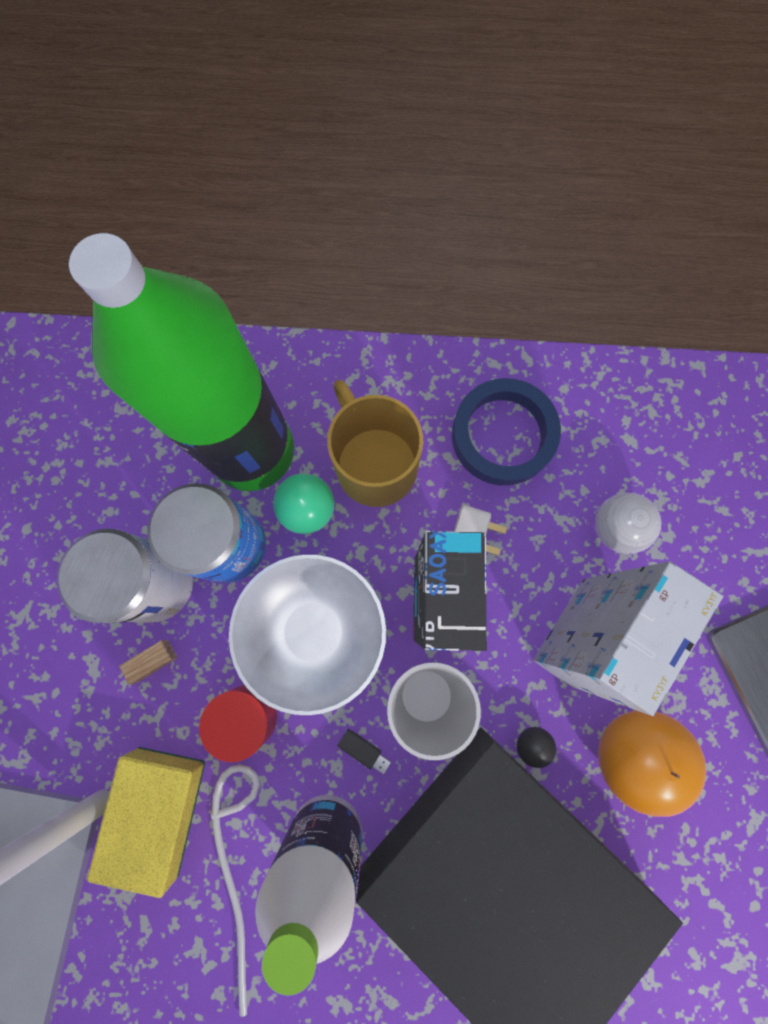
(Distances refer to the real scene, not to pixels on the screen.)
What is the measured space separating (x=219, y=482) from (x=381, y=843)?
367 millimetres

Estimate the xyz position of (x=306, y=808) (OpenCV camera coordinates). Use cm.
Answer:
(-6.7, 25.5, 49.8)

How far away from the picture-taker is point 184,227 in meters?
1.57

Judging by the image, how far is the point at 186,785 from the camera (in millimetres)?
489

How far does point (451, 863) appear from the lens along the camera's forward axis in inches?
17.79

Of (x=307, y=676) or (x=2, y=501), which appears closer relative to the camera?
(x=307, y=676)

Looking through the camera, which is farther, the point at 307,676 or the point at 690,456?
the point at 690,456

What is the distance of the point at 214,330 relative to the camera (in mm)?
341

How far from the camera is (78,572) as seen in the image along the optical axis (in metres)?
0.45

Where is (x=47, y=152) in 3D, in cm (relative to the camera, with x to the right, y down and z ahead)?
(-93.7, -100.2, 161.3)

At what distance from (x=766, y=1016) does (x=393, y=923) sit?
0.34 m

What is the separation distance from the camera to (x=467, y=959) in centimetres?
44.0

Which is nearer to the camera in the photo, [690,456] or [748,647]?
[748,647]

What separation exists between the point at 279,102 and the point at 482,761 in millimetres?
1833

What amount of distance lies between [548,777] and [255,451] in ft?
1.28

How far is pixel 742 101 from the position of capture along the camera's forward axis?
162.7cm

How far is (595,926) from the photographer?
443mm

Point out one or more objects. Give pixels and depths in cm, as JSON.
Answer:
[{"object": "cylinder", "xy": [236, 725], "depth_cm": 49.2}, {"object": "can", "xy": [205, 534], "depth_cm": 45.7}]
